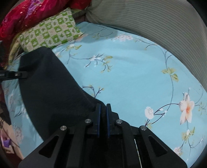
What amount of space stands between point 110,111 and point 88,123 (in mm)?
36

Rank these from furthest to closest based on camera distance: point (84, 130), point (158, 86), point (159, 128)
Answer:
point (158, 86) > point (159, 128) > point (84, 130)

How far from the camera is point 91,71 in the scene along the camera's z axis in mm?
249

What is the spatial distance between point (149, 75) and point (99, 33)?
12.89 inches

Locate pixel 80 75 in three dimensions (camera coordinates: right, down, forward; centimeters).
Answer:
(-7.1, -3.3, 24.5)

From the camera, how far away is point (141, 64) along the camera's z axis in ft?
0.79

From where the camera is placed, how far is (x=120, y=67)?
0.25 m

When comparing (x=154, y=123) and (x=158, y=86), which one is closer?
(x=154, y=123)

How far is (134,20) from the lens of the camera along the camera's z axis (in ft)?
0.88

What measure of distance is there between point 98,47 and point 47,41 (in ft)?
0.93

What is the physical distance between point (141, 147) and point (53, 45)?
0.49 meters

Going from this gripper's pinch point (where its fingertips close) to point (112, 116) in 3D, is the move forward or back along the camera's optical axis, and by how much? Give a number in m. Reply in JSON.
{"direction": "back", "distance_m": 0.038}

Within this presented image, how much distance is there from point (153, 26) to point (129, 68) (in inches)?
10.09

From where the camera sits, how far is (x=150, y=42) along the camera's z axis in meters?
0.26

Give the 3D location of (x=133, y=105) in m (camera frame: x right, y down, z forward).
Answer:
(0.076, 0.050, 0.184)

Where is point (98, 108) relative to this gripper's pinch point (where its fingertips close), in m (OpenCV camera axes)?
(-0.007, -0.004, -0.023)

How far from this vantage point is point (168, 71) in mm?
214

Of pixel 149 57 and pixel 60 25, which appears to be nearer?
pixel 149 57

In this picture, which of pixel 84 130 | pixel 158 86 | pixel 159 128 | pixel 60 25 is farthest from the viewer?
pixel 60 25

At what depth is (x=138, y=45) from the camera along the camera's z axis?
0.27m

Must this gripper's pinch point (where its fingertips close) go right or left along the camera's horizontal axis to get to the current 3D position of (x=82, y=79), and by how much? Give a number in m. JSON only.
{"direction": "left", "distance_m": 0.063}

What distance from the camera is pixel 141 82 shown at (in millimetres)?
213

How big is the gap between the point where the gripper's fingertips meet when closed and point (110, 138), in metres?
0.07

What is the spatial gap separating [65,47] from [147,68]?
1.210 ft

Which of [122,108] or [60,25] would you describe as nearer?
[122,108]

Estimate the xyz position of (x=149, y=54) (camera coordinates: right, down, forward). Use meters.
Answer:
(0.178, -0.118, 0.248)

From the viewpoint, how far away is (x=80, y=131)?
62 millimetres
